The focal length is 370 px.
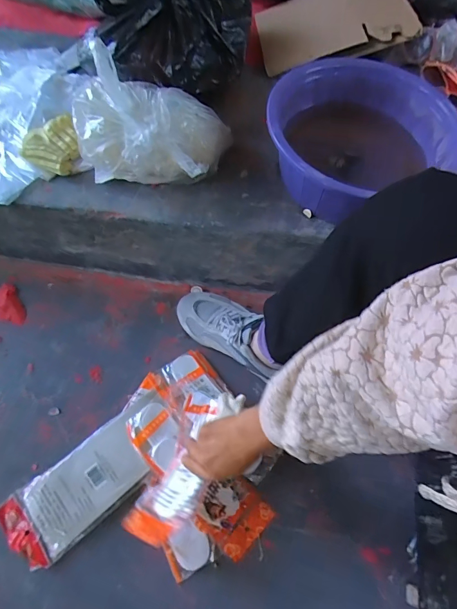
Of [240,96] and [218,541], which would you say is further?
[240,96]

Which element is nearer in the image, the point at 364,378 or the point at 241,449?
the point at 364,378

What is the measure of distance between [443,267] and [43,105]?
0.66 m

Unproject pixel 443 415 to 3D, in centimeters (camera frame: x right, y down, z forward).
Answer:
(12.0, 6.2, 20.4)

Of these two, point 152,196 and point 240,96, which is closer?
point 152,196

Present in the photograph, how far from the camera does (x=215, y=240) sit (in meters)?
0.58

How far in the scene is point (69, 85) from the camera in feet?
2.16

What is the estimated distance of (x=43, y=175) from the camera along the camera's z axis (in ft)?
1.87

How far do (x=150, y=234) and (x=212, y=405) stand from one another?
0.29 meters

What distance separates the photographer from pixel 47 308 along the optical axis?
26.27 inches

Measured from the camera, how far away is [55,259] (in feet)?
2.24

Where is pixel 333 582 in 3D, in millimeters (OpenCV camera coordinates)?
(149, 396, 522)

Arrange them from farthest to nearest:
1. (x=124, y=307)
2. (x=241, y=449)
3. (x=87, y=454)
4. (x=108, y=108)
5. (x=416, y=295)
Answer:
(x=124, y=307) → (x=87, y=454) → (x=108, y=108) → (x=241, y=449) → (x=416, y=295)

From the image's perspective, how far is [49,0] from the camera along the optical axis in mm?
722

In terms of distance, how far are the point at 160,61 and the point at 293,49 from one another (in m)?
0.36

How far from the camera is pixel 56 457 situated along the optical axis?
566 millimetres

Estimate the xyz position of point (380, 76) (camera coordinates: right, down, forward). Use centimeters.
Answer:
(24.2, -36.1, 58.3)

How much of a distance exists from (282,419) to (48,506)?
405 mm

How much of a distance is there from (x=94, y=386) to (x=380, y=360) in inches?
19.77

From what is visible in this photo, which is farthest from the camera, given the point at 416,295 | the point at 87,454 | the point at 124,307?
the point at 124,307

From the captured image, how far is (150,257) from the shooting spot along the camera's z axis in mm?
644

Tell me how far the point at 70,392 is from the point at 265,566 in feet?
1.31

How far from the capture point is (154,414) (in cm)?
57.7
